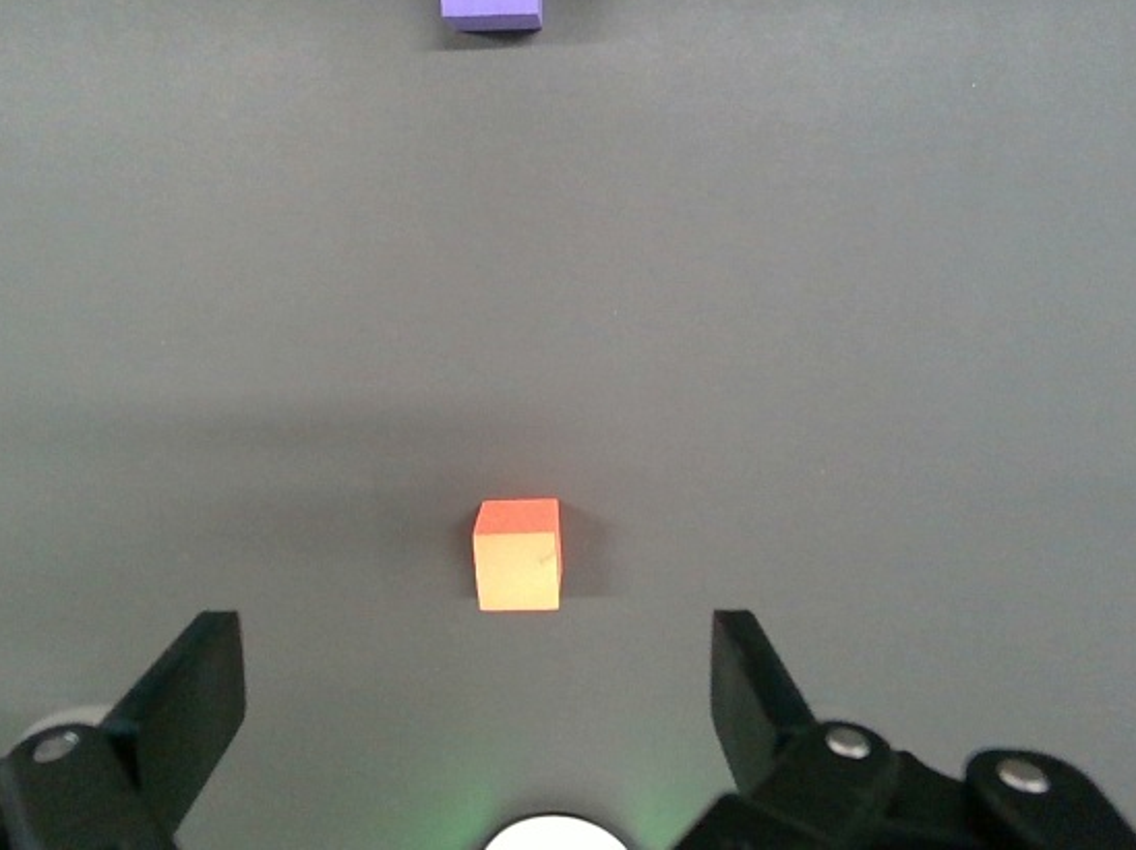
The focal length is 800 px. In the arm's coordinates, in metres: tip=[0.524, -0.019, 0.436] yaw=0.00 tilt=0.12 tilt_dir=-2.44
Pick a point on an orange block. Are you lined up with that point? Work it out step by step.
Orange block: at (516, 534)
Spot straight below the gripper: (551, 319)
Gap right in the image ≈ -0.024 m
Gap up in the image ≈ -0.151 m
Image right, in the arm's axes = (cos(yaw), sin(yaw)) = (cos(0.00), sin(0.00)) = (1.000, 0.000)
Image up, in the arm's axes = (-sin(yaw), cos(yaw)) = (0.000, 1.000)
Move = gap right * image right + gap up * image up = -0.024 * (1.000, 0.000) + (-0.151) * (0.000, 1.000) = (-0.024, -0.151) m
Target = tip + move = (0.524, -0.019) + (-0.024, -0.151) = (0.500, -0.170) m
Length of the move = sqrt((-0.024)^2 + (-0.151)^2) = 0.153 m
Lined up (within 0.02 m)? 0.153 >= 0.02, so no
